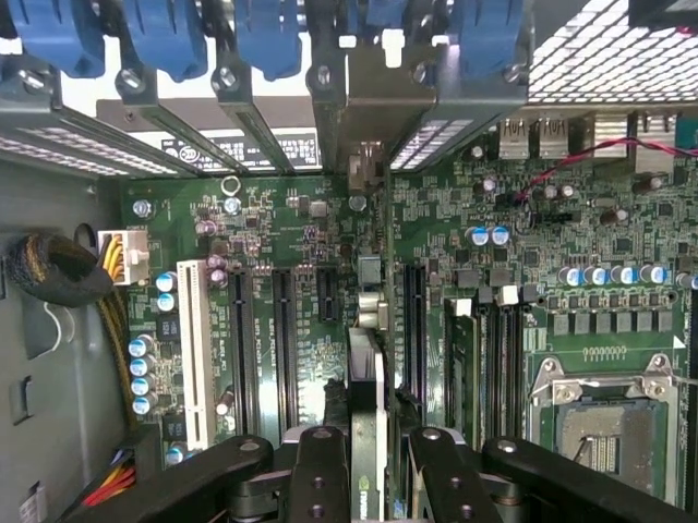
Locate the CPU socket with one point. (x=612, y=425)
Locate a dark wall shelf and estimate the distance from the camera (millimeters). This photo doesn't show any dark wall shelf.
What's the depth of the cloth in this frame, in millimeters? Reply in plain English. I can't see the cloth here.
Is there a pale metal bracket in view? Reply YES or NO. YES
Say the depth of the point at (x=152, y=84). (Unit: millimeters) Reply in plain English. It's 91mm away.
